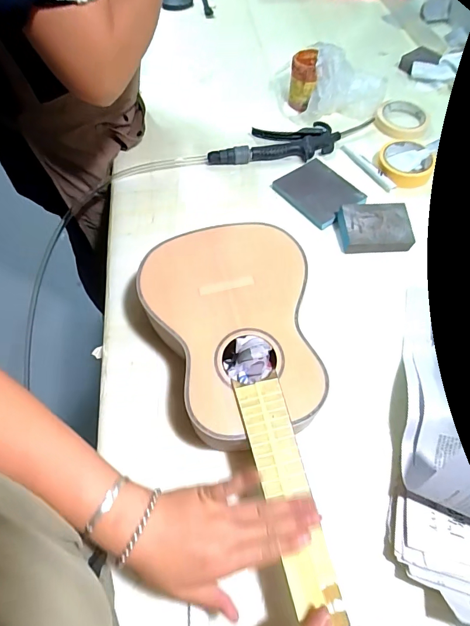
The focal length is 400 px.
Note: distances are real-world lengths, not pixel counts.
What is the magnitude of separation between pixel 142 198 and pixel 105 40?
0.774 ft

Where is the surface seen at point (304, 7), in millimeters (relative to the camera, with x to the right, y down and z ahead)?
(168, -736, 959)

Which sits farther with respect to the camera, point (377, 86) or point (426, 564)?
point (377, 86)

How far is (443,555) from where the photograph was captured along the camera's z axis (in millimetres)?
371

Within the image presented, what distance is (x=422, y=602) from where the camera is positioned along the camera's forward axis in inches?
14.56

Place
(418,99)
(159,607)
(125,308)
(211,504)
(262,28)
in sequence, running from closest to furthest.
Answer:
(211,504) → (159,607) → (125,308) → (418,99) → (262,28)

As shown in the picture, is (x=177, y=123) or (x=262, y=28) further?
(x=262, y=28)

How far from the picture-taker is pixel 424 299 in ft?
1.768

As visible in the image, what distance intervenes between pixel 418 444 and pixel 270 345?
7.34 inches

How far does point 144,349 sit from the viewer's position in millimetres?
508

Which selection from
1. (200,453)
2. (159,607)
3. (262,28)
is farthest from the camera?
(262,28)

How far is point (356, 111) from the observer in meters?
0.742

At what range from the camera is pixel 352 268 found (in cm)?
57.4

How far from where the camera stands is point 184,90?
0.813 metres

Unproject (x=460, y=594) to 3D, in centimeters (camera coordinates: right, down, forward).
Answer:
(20.1, 25.2, 35.5)

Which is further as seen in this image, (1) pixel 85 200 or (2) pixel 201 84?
(2) pixel 201 84

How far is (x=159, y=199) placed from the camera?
641mm

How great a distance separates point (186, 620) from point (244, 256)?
1.223ft

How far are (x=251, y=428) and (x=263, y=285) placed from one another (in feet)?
0.548

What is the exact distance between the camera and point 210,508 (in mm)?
328

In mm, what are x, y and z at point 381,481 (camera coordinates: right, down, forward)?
(158, 182, 430)

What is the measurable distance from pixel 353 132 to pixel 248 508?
0.650 metres

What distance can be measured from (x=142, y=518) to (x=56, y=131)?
587 millimetres
